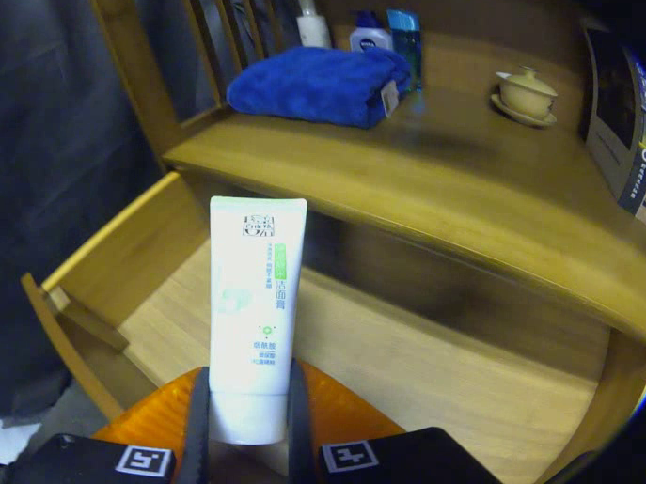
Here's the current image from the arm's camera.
Input: Which one is more distant from the lens: pixel <369, 69> or pixel <403, 166>?
Output: Pixel <369, 69>
Input: What is the distance between the camera and pixel <244, 143> in centimetres?
Output: 28.2cm
Input: what's the gap in depth from pixel <280, 294> to pixel <149, 254>
Measure in centimetres.
Output: 16.3cm
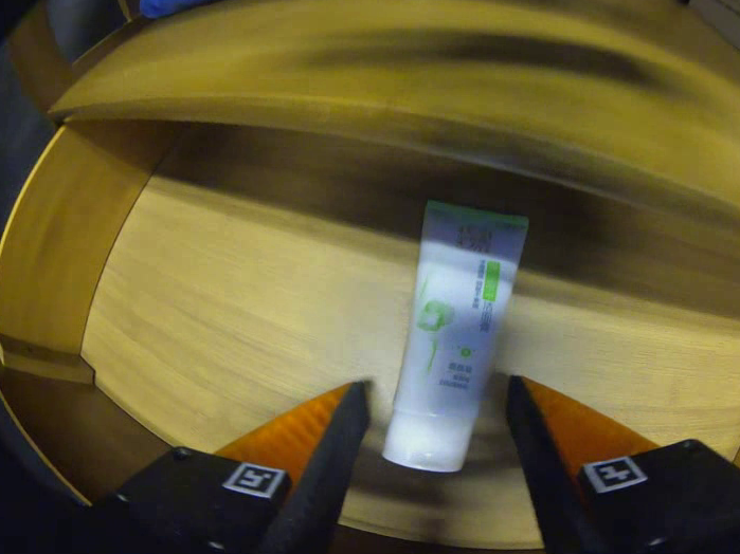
Input: Which one is more distant from the lens: pixel <322, 329> or pixel <266, 146>?
Output: Pixel <266, 146>
Input: What is the distance between the camera and pixel <182, 332> in centimetres?
Output: 20.3cm
